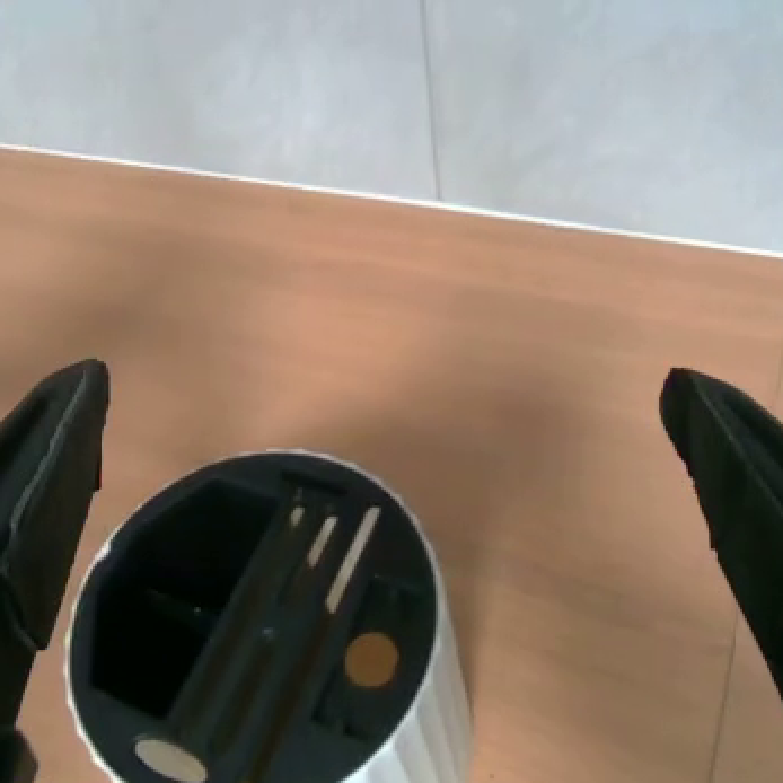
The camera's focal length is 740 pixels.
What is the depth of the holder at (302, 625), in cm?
28.8
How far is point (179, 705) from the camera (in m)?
0.27
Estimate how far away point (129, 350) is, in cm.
72.4
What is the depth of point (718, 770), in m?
0.40
